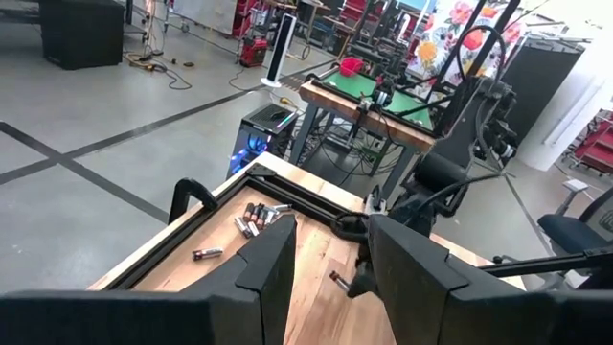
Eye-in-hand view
How much distance separates the camera from pixel x=57, y=22?
Answer:
8.3 feet.
What's the distance to pixel x=533, y=206 from the camera position?
Answer:
12.1 feet.
For my depth test, please say which of pixel x=16, y=26 and pixel x=223, y=218 is the farther object.
Answer:
Pixel x=16, y=26.
What's the distance to pixel x=99, y=64 from the camera position?
Answer:
9.8 feet.
